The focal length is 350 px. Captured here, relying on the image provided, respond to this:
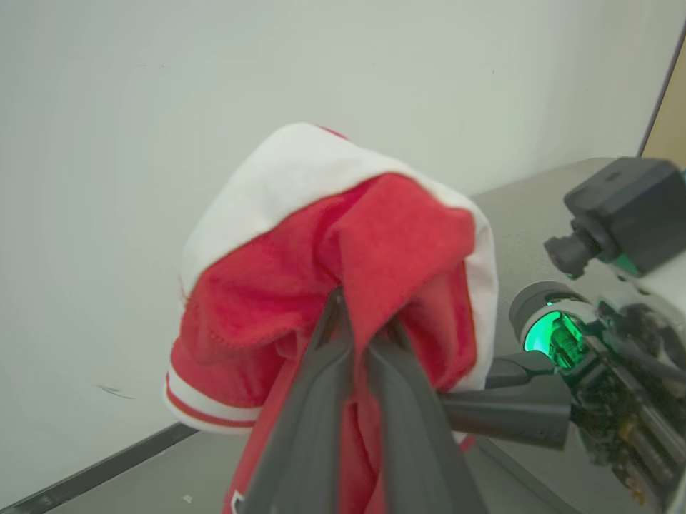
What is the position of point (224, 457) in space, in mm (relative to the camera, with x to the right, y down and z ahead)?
(-206, 350, 628)

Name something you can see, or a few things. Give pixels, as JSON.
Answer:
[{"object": "clothing", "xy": [336, 243]}]

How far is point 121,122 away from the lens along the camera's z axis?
41.1cm

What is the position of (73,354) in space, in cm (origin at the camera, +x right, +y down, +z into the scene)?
(-36.6, 13.2, 48.9)

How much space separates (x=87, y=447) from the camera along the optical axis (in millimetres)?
560

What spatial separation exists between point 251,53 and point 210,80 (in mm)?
66

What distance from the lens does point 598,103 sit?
1.081 m

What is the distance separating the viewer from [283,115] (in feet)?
1.689

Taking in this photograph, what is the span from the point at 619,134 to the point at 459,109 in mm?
1033

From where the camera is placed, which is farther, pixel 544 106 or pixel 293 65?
pixel 544 106

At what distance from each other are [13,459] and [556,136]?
138.1 centimetres

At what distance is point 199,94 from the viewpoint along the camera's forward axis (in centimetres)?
44.5

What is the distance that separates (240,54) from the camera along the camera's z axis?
451 millimetres

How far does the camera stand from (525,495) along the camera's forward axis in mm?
555

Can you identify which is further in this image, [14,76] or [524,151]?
[524,151]

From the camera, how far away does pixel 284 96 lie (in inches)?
19.91

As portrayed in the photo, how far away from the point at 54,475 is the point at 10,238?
0.392 m
